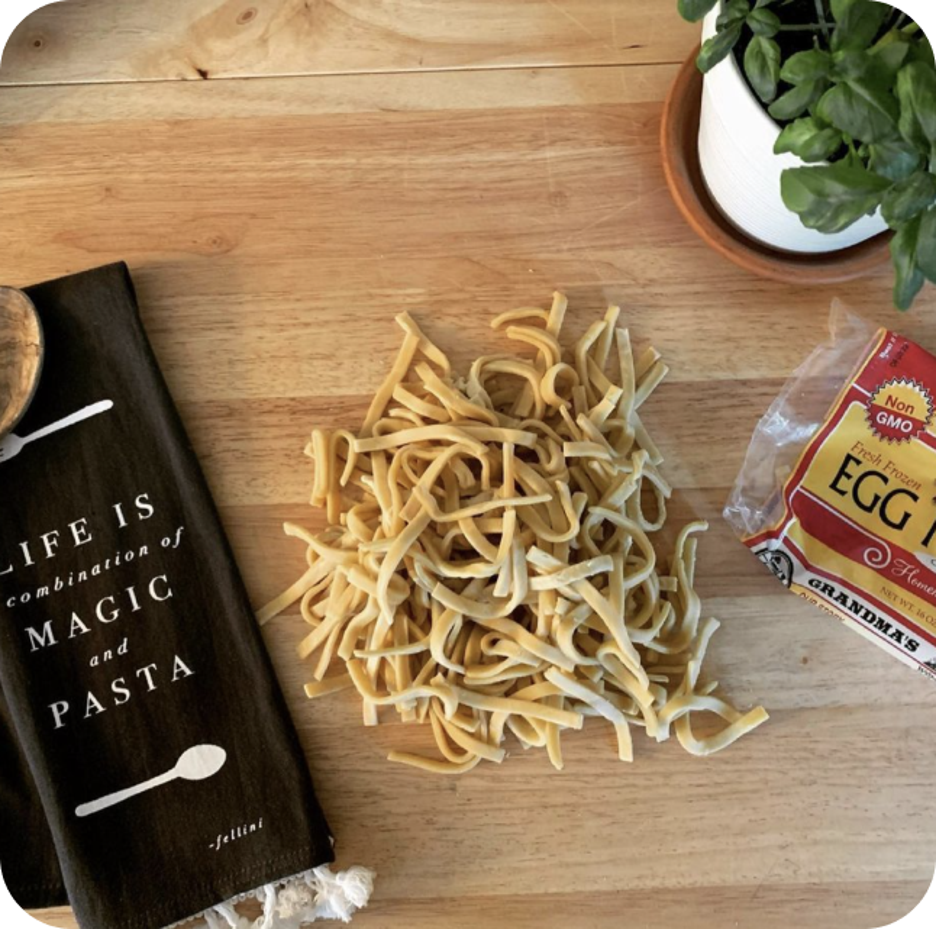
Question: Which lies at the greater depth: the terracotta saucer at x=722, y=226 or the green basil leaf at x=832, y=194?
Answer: terracotta saucer

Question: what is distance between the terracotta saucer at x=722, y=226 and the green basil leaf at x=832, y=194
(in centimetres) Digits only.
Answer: 18.7

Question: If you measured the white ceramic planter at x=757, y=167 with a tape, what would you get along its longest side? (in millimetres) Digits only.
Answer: 141

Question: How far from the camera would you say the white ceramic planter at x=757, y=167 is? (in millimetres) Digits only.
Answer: 750

